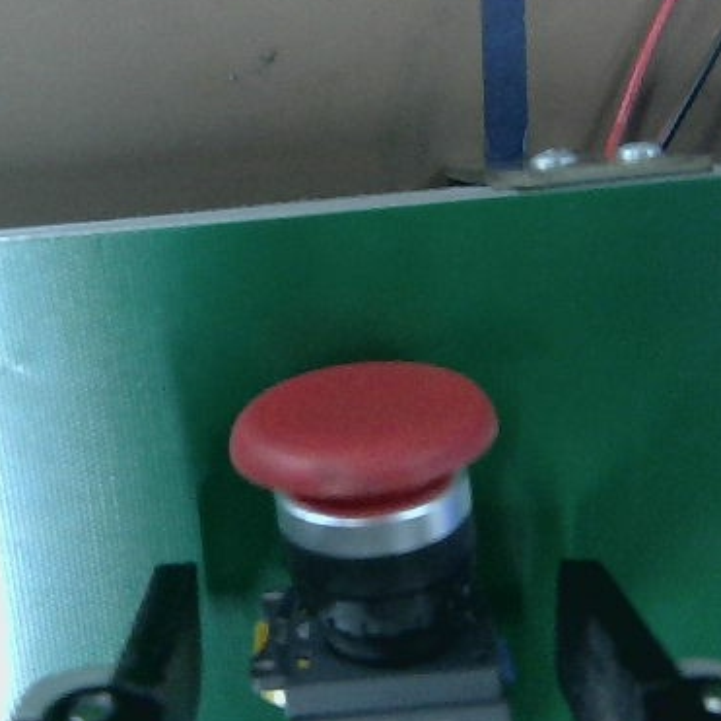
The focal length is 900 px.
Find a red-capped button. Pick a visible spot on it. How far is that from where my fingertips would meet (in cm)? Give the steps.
Where the fingertips would meet: pixel (375, 607), depth: about 16.0 cm
Red-capped button: pixel (362, 434), depth: about 13.3 cm
Ahead = object depth - fingertip depth = 13.3 - 16.0 = -2.7 cm
Right of the fingertips: about -0.4 cm
Down from the fingertips: about -3.5 cm
Distance = sqrt(ahead^2 + right^2 + down^2) = sqrt((-2.7)^2 + (-0.4)^2 + (-3.5)^2) = 4.4 cm
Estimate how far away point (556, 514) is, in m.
0.16
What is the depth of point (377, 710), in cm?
13.6
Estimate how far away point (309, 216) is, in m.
0.15
